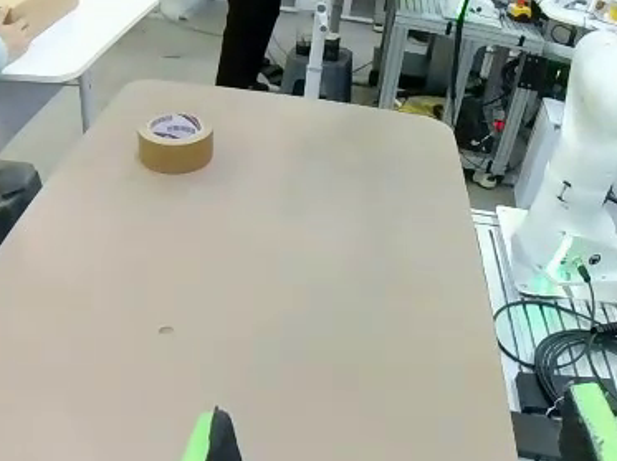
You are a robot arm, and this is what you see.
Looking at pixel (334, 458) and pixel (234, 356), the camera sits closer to pixel (334, 458).
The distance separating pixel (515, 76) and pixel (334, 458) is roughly 2189 mm.
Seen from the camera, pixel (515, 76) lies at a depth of 2343 mm.
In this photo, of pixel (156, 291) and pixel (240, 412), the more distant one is pixel (156, 291).
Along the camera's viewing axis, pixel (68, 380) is 533 mm out.
